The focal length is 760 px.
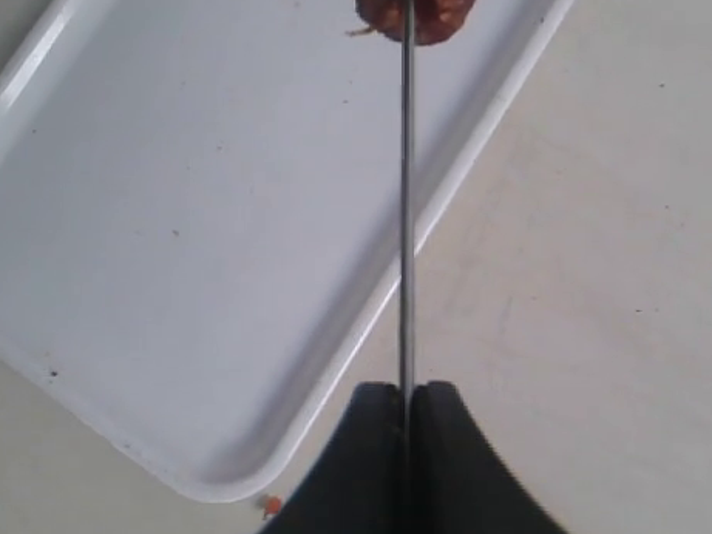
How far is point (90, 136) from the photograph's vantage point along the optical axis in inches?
12.78

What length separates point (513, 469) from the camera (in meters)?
0.27

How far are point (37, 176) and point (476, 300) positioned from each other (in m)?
0.19

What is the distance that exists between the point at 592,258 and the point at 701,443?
2.82 inches

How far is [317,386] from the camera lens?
0.28 m

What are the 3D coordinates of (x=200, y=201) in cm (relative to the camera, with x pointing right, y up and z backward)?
(-6.2, 2.6, -30.8)

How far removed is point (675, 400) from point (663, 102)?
0.355 ft

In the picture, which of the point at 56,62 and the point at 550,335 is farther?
the point at 56,62

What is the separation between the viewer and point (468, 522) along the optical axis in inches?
3.11

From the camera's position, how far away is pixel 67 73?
1.090 feet

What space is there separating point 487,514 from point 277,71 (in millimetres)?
258

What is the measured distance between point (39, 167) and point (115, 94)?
44 mm

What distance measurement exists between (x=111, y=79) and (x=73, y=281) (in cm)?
8.7

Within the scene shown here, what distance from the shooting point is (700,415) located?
0.26m

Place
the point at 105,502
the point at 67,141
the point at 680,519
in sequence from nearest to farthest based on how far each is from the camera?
the point at 680,519 → the point at 105,502 → the point at 67,141

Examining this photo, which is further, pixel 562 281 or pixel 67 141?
pixel 67 141

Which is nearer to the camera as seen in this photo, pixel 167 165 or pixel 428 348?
pixel 428 348

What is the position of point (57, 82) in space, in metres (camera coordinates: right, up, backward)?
(-0.127, 0.079, -0.332)

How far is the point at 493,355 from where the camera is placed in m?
0.28

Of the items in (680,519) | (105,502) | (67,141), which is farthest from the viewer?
(67,141)

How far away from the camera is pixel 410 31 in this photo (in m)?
0.11

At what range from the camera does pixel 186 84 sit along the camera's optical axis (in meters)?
0.32

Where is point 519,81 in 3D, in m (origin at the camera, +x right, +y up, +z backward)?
(0.062, 0.070, -0.281)
